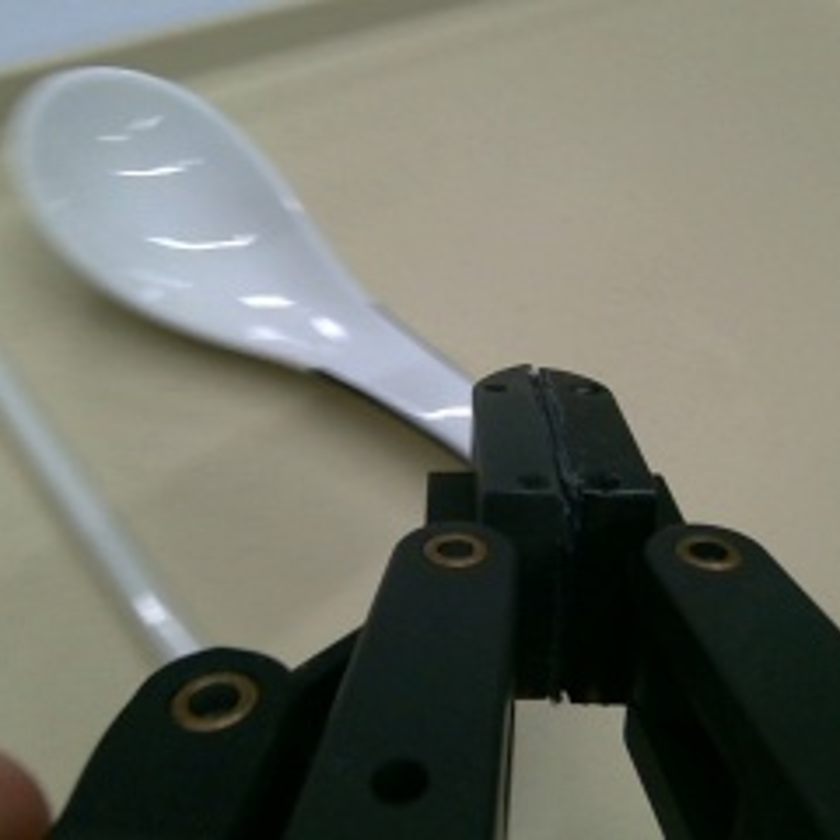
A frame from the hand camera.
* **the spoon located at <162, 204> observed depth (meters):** 0.14
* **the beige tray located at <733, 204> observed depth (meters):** 0.21
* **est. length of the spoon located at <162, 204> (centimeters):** 9
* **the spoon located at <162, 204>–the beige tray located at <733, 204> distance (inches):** 6
